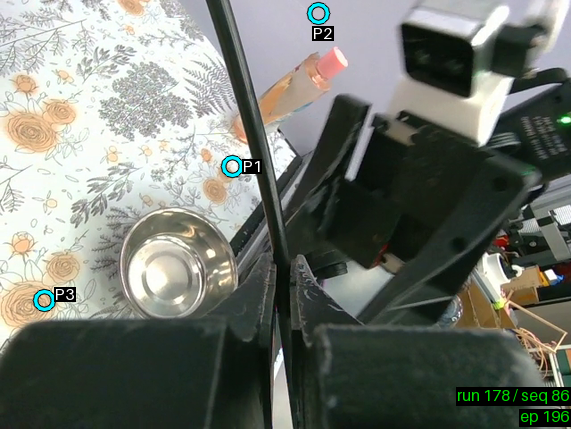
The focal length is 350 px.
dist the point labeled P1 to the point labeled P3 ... 311 millimetres
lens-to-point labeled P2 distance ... 585 millimetres
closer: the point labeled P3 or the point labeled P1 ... The point labeled P3
